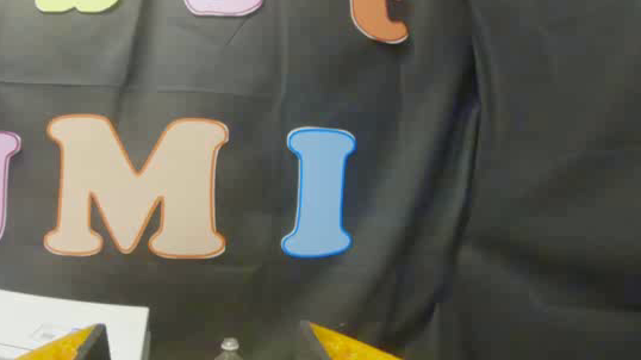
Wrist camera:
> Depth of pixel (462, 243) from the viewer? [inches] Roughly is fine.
The depth of pixel (462, 243) is 36 inches.
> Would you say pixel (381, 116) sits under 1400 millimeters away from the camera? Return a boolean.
true
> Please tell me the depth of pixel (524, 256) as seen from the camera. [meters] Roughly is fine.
Seen from the camera, pixel (524, 256) lies at a depth of 0.75 meters.
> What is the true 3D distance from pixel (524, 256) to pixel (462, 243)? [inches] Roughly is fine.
Pixel (462, 243) lies at a distance from pixel (524, 256) of about 8 inches.
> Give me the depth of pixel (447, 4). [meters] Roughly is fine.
Looking through the camera, pixel (447, 4) is about 1.03 meters away.
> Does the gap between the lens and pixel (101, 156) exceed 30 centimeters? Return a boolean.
true
